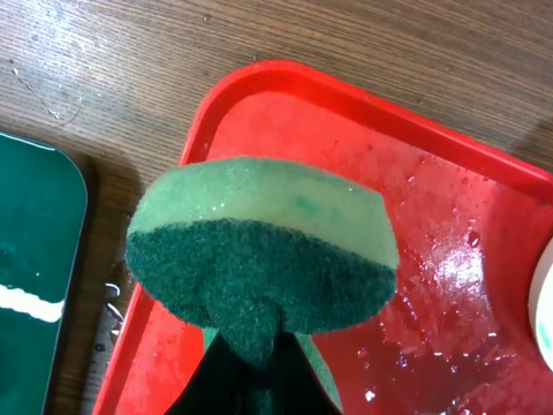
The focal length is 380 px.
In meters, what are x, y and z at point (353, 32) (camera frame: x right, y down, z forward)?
(0.044, -0.101, 0.218)

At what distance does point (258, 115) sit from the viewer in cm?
21.7

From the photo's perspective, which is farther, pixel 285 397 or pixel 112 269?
pixel 112 269

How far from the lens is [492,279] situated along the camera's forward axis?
0.259m

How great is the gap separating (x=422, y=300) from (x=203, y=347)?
15.0cm

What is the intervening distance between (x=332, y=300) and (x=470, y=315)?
0.752ft

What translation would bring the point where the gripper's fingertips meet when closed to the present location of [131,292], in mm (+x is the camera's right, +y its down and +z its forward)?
(-86, 20, 138)

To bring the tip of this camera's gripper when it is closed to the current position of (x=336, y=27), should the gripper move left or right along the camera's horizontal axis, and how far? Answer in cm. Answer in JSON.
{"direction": "right", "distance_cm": 4.0}

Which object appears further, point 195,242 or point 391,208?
point 391,208

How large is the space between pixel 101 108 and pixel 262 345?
0.604 feet

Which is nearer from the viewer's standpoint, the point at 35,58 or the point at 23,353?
the point at 35,58

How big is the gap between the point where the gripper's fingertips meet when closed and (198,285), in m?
0.025

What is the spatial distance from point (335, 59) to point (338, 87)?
2.5 cm

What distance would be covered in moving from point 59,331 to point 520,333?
314mm

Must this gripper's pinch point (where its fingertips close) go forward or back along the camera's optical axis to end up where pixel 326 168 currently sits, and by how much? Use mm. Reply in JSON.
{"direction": "forward", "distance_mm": 135}

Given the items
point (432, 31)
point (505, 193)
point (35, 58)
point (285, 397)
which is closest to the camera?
point (285, 397)

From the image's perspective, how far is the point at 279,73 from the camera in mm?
202

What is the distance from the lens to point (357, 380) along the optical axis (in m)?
0.265

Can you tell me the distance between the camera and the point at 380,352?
262mm

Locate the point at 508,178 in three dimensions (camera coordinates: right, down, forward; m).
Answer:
(0.144, -0.018, 0.238)

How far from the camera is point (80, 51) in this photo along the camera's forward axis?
20.2cm

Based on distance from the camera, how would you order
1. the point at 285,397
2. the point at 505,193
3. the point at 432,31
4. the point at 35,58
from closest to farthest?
the point at 285,397
the point at 35,58
the point at 432,31
the point at 505,193

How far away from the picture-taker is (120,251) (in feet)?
0.744

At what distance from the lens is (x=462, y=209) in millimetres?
245

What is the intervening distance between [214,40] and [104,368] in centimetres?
21.8

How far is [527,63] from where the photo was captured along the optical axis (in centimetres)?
23.4

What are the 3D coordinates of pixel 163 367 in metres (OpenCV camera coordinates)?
(-0.076, 0.107, 0.245)
